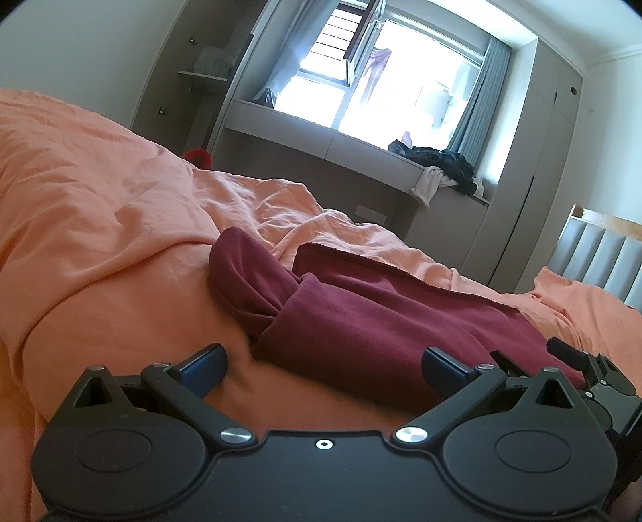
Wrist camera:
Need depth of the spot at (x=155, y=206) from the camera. 0.27 m
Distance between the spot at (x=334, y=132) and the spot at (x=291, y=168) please 0.62 m
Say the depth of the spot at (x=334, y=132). 1.70 m
